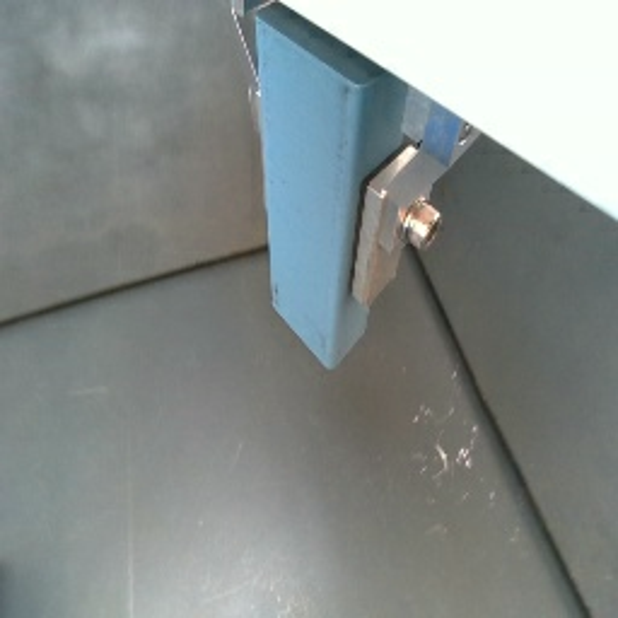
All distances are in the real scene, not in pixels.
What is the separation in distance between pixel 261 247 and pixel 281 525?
0.595 ft

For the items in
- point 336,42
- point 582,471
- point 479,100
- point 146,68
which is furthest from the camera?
point 146,68

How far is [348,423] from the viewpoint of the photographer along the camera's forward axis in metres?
0.27

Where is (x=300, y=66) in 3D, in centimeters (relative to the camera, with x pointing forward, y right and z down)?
(10.4, 0.0, -5.1)

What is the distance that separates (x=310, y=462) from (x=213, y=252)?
0.16m

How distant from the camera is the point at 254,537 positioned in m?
0.24

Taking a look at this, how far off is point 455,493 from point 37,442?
11.53 inches

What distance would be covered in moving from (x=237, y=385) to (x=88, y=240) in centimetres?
15.7

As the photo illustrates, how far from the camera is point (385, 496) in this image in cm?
24.8

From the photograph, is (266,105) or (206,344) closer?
(266,105)

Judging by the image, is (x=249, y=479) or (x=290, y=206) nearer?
(x=290, y=206)

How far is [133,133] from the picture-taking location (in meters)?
0.31

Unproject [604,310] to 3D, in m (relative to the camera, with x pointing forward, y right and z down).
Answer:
(0.218, 0.177, -0.001)

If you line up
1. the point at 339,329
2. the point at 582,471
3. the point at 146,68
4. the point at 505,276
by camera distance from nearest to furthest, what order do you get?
the point at 339,329 < the point at 582,471 < the point at 505,276 < the point at 146,68

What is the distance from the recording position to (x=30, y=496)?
25.2cm

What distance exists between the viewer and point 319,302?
152 mm

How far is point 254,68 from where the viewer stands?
125 millimetres

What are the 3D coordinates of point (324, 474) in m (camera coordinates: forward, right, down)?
(0.255, 0.016, 0.082)

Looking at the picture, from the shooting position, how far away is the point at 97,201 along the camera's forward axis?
0.31m

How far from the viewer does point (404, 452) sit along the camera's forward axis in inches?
10.26

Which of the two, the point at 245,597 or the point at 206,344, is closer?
the point at 245,597

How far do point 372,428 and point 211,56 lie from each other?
0.839 feet

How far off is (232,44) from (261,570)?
0.976 feet
